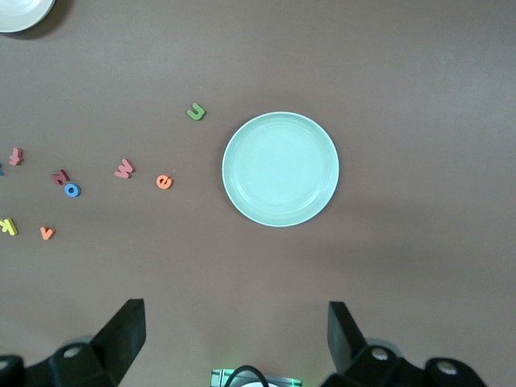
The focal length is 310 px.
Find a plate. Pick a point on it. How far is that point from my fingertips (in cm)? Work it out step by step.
Where the fingertips would meet: pixel (239, 308), depth ≈ 16.4 cm
Plate: pixel (280, 161), depth ≈ 54.4 cm
Forward = object depth − fingertip depth = 54.4 − 16.4 = 38.0 cm
Right of the fingertips ≈ 4.6 cm
Down from the fingertips ≈ -11.7 cm
Straight-line distance = √(forward² + right² + down²) = √(38.0² + 4.6² + (-11.7)²) = 40.0 cm
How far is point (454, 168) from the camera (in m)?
0.539
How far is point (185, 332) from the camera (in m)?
0.644
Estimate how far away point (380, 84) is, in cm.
51.2
